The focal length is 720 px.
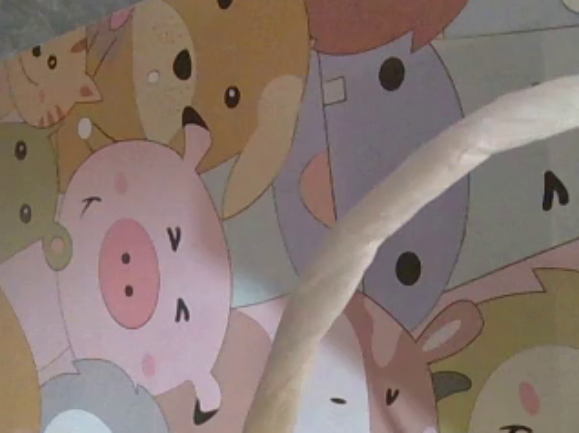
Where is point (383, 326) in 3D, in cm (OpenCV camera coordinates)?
(1.7, 2.0, 12.7)

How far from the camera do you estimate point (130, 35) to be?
0.561 ft

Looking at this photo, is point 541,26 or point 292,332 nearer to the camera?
point 292,332

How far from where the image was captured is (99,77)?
177 mm

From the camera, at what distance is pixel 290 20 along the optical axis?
0.474ft

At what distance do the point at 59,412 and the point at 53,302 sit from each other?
28mm

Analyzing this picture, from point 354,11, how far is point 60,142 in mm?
87

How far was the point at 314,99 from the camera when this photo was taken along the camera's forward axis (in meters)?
0.140

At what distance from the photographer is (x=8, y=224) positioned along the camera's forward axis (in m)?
0.195

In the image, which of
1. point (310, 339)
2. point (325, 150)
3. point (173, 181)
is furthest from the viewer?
point (173, 181)

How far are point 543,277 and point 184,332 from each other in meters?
0.077

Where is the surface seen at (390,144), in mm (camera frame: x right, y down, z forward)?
(18, -12, 130)

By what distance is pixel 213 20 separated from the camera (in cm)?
15.6

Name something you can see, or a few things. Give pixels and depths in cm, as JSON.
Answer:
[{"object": "white twisted handle", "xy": [410, 204], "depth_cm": 7.5}]

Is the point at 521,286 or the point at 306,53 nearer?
the point at 521,286

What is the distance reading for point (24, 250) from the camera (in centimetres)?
19.1

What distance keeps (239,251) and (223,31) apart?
0.046 m

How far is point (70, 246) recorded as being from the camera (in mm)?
179
